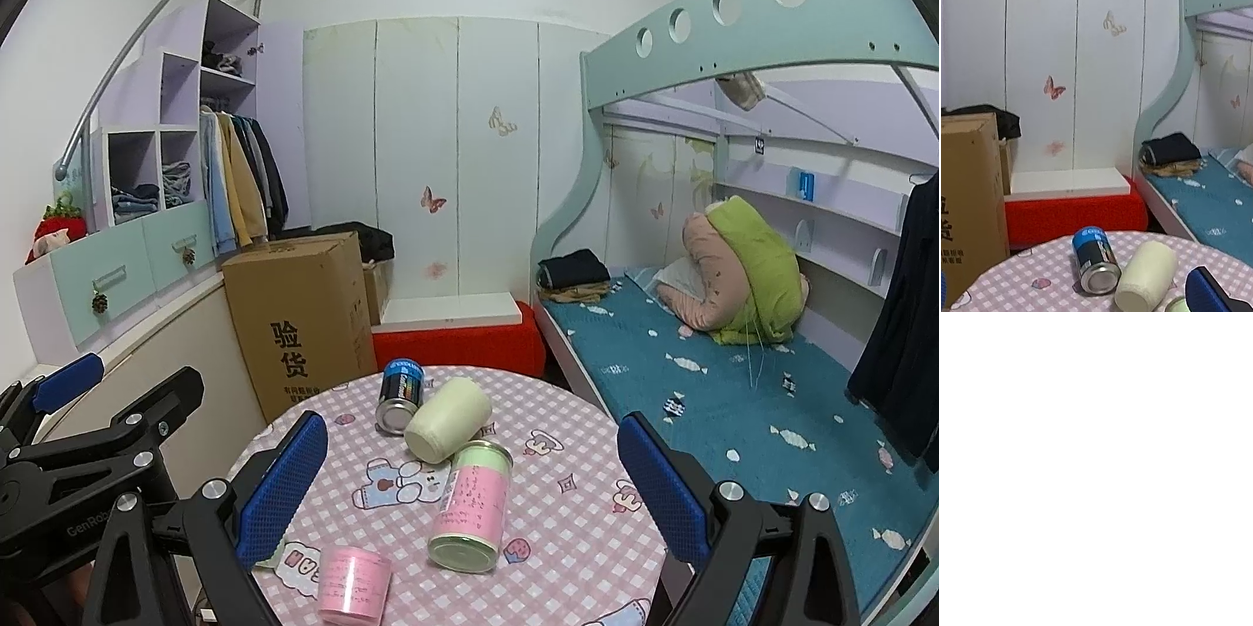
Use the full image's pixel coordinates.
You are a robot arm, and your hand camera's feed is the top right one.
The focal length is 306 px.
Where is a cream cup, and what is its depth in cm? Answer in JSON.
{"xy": [1146, 279], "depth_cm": 39.9}
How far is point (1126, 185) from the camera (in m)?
1.583
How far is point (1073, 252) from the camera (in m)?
0.569
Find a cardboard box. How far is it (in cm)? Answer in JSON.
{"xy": [941, 201], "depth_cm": 107.3}
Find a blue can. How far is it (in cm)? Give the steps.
Pixel: (1094, 259)
Edges: (1076, 263), (1115, 258)
Span in the image = √((1115 − 1076)² + (263 − 258)²) = 39 px
Physical span ≈ 6.1 cm
Distance from the camera = focal length × physical span / span in the image = 306 × 6.1 / 39 = 47.9 cm
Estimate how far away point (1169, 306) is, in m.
0.369
